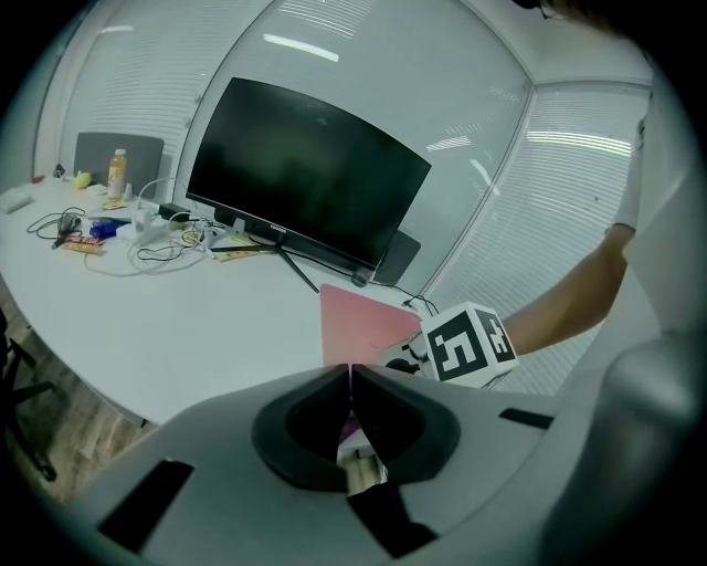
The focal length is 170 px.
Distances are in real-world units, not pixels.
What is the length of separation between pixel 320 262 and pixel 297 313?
1.081 ft

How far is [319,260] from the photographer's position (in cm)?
64.8

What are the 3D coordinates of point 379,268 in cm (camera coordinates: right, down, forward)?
(12.1, -6.2, 71.0)

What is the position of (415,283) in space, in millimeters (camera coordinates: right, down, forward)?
(344, 6, 855)

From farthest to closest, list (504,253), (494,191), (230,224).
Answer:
(494,191)
(504,253)
(230,224)

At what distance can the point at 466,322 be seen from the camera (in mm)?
127

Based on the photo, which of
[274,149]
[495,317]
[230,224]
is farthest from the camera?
[230,224]

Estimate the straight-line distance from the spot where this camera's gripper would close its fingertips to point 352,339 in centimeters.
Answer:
27.0

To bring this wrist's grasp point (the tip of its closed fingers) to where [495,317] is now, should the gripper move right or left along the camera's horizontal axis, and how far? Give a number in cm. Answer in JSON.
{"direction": "right", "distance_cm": 13.9}

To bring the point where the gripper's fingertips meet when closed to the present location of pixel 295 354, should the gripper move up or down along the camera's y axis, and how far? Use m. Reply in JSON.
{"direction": "down", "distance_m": 0.071}

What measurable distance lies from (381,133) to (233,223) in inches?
21.64

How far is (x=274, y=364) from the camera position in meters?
0.232

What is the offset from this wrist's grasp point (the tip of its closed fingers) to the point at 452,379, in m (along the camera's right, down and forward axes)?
(0.081, 0.033, 0.011)

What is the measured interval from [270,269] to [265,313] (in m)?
0.181

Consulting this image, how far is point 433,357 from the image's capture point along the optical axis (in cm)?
14.8

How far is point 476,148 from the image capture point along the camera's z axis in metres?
0.539

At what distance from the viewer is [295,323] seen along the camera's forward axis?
329 mm

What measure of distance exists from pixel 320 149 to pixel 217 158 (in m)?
0.278

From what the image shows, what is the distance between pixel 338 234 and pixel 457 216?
0.642 meters

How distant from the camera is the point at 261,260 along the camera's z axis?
0.461 meters

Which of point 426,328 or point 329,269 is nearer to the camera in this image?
point 426,328

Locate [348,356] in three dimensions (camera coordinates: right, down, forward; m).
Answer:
(-0.006, 0.150, 0.319)

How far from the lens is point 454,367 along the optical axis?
124mm

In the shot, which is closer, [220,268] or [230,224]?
[220,268]

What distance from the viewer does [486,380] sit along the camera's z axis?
9.5 centimetres

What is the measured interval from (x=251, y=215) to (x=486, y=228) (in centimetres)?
97.8

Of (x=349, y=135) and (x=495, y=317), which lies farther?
(x=349, y=135)
